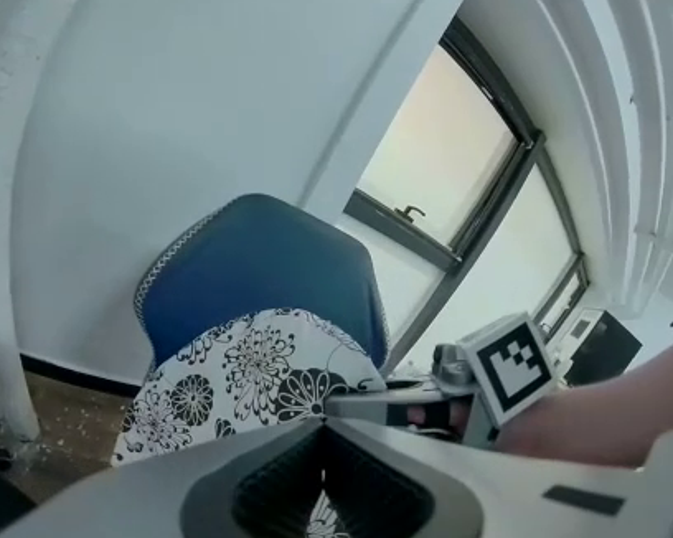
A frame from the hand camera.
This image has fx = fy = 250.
What distance is pixel (404, 223) from the camera at?
A: 1070 mm B: 564 mm
A
Camera-to-pixel (299, 292) range?
A: 905 mm B: 209 mm C: 101 mm D: 435 mm
D
For pixel (352, 332) and pixel (434, 240), which is farther from the camera?
A: pixel (352, 332) B: pixel (434, 240)
B
Say how far pixel (299, 292) is from pixel (404, 223).
A: 255 mm B: 369 mm C: 770 mm D: 533 mm
C
How far away from the viewer does pixel (307, 139) sit?
A: 1092 mm B: 532 mm
B
What distance separates pixel (205, 210) from the camera?
A: 1032 mm B: 513 mm
B
